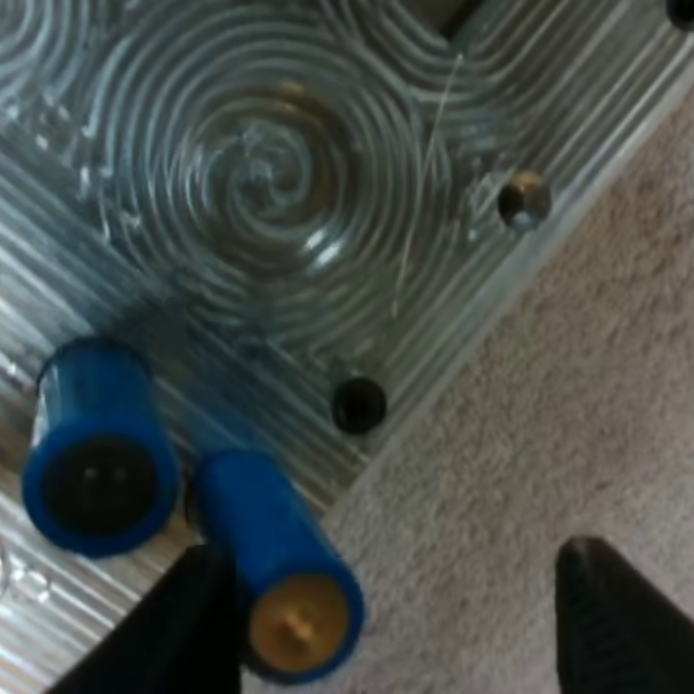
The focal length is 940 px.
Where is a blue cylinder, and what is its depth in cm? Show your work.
Pixel: (103, 469)
Edges: (32, 437), (178, 462)
Size in the image = sqrt((178 - 32)^2 + (462 - 437)^2) = 148 px
Physical size ≈ 1.7 cm
Distance from the camera = focal length * physical size / size in the image = 940 * 1.7 / 148 = 10.8 cm
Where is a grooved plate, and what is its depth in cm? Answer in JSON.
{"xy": [219, 159], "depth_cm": 15.4}
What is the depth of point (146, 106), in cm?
14.9
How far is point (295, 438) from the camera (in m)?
0.165
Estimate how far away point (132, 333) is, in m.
0.154
